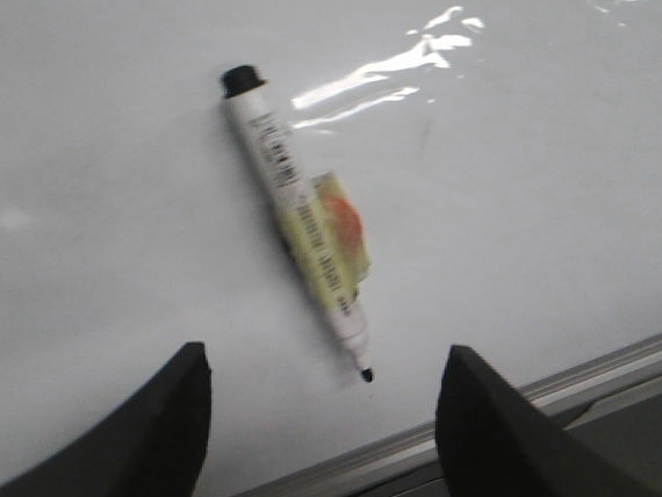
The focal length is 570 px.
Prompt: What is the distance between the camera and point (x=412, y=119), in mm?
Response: Approximately 217 millimetres.

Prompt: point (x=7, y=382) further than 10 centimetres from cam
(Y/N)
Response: Y

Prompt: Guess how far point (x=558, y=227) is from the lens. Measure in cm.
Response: 24.2 centimetres or so.

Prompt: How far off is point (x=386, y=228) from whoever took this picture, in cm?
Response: 23.1 centimetres from the camera.

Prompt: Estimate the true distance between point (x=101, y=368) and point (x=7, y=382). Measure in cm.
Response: roughly 3.6 centimetres

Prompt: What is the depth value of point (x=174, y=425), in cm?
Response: Approximately 8.9 centimetres.

